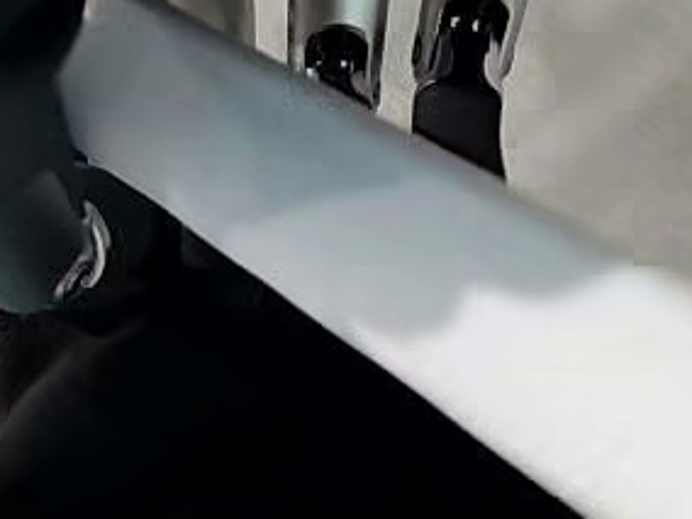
Work out how far the point at column 237, row 20 is from the camera's viewpoint. Use inches. -> 4.9
Say the depth of the point at column 91, row 213. Use inches. -> 4.1
The point at column 25, row 369: how much farther than the point at column 188, row 32? Use inches. -> 2.2
